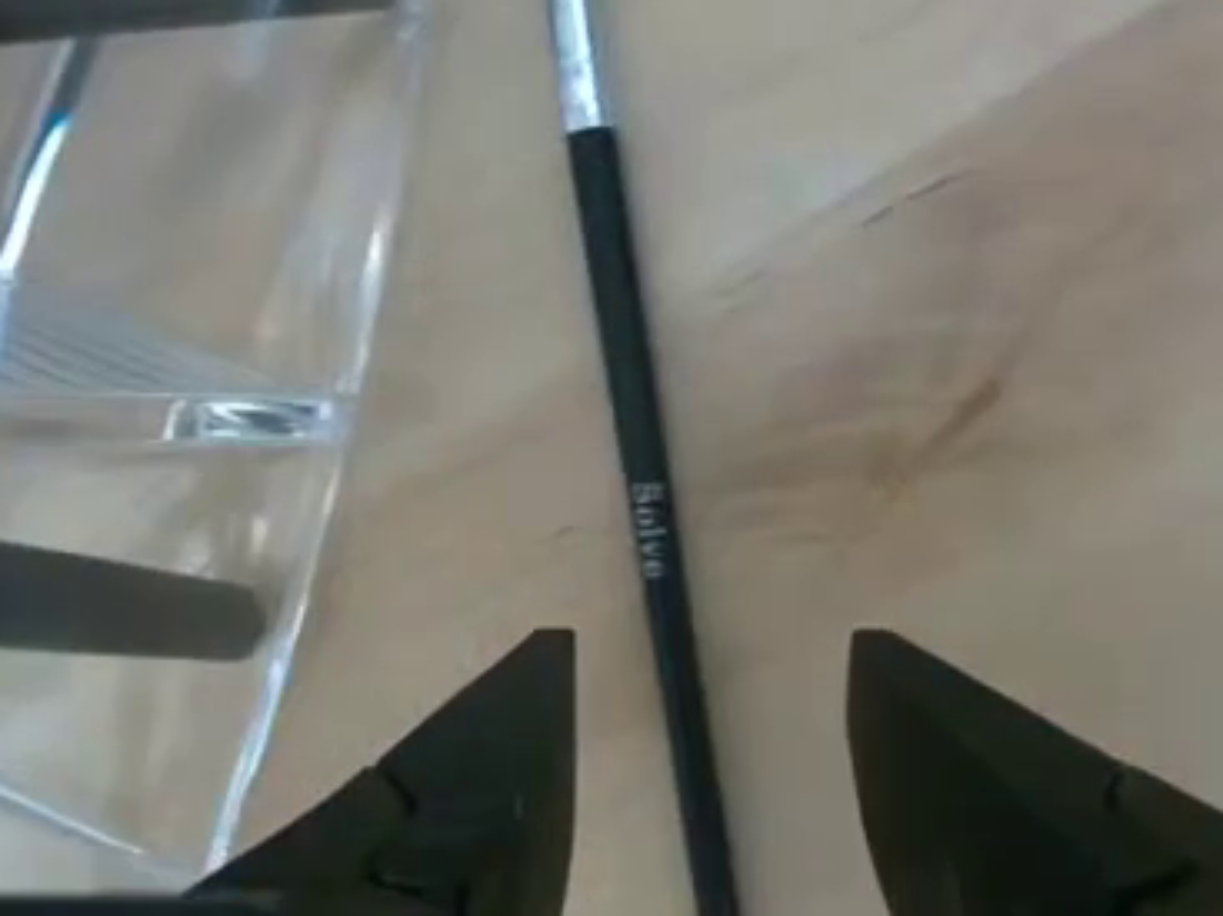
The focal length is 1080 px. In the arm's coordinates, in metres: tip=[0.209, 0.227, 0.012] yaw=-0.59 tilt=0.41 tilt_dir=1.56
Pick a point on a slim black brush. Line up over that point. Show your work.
Slim black brush: at (631, 458)
Spot straight below the gripper: (743, 655)
Error right in the picture ≈ -0.013 m
Error up in the picture ≈ 0.023 m
Picture right, in the arm's axes = (cos(yaw), sin(yaw)) = (cos(-0.59), sin(-0.59)) = (0.831, -0.556)
Picture up, in the arm's axes = (-sin(yaw), cos(yaw)) = (0.556, 0.831)
Move = error right × picture right + error up × picture up = -0.013 × (0.831, -0.556) + 0.023 × (0.556, 0.831) = (0.002, 0.026) m
Target = tip + move = (0.209, 0.227) + (0.002, 0.026) = (0.211, 0.253) m
Length of the move = √(0.002² + 0.026²) = 0.026 m
Lined up already (within 0.02 m)? 0.026 ≥ 0.02, so no
